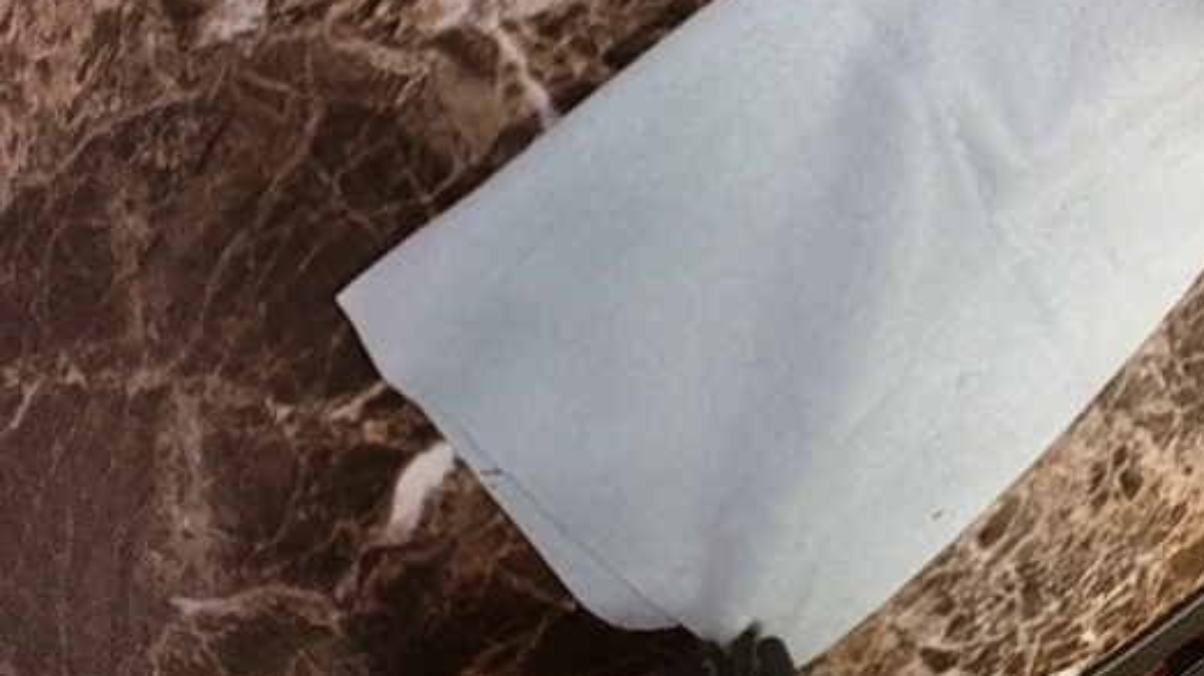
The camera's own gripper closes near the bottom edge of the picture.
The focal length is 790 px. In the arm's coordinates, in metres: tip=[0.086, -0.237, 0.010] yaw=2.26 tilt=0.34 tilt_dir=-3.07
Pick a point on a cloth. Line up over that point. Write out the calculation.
Cloth: at (780, 305)
Spot straight below the gripper: (733, 660)
Offset right in the image ≈ 0.005 m
Offset up in the image ≈ 0.047 m
Image right, in the arm's axes = (cos(yaw), sin(yaw)) = (cos(2.26), sin(2.26)) = (-0.636, 0.772)
Image up, in the arm's axes = (-sin(yaw), cos(yaw)) = (-0.772, -0.636)
Move = offset right · image right + offset up · image up = 0.005 · (-0.636, 0.772) + 0.047 · (-0.772, -0.636) = (-0.039, -0.026) m
Goal = tip + move = (0.086, -0.237) + (-0.039, -0.026) = (0.047, -0.263) m
Distance to move = √((-0.039)² + (-0.026)²) = 0.047 m
Lined up already (within 0.02 m)? 0.047 ≥ 0.02, so no
